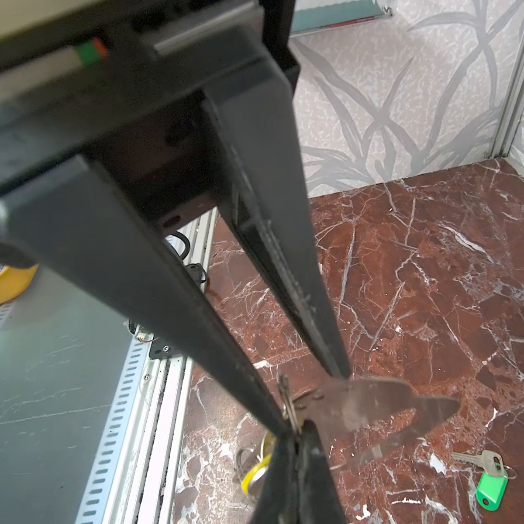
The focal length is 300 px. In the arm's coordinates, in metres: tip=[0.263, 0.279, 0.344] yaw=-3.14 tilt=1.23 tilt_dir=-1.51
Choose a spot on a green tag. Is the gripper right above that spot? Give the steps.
Green tag: at (492, 484)
Where the gripper would land: (290, 432)
Offset right in the image: about 0.176 m
Offset up in the image: about 0.030 m (measured parallel to the ground, though from here the point appears below the landing spot)
Image right, in the arm's axes = (cos(yaw), sin(yaw)) = (cos(-3.14), sin(-3.14)) = (-1.000, -0.002)
Image up, in the arm's axes = (-sin(yaw), cos(yaw)) = (0.002, -1.000)
Move = offset right * image right + offset up * image up = 0.176 * (-1.000, -0.002) + 0.030 * (0.002, -1.000) = (-0.176, -0.030) m
Target = tip + move = (0.263, 0.279) + (-0.176, -0.030) = (0.087, 0.249) m
Distance to move = sqrt((-0.176)^2 + (-0.030)^2) = 0.179 m
Lined up (within 0.02 m)? 0.179 >= 0.02, so no
